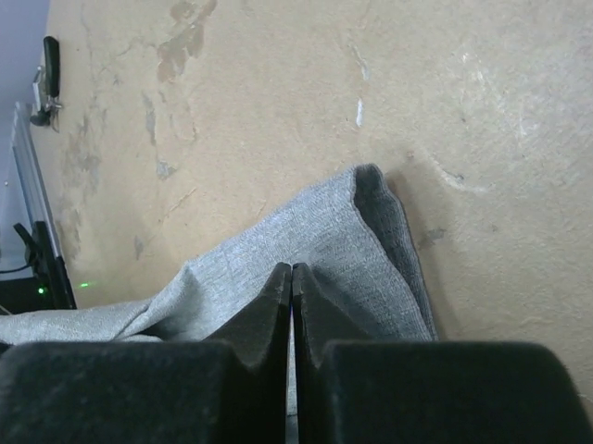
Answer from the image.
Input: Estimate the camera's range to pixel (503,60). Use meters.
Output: Depth: 0.114 m.
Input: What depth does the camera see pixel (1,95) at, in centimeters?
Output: Somewhere near 54.8 cm.
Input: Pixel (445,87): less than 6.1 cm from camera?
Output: No.
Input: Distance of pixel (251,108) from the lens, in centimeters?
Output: 19.6 cm or so.
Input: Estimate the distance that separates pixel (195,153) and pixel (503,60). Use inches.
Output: About 6.7 in apart.
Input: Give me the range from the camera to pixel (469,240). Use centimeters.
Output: Somewhere near 12.3 cm.
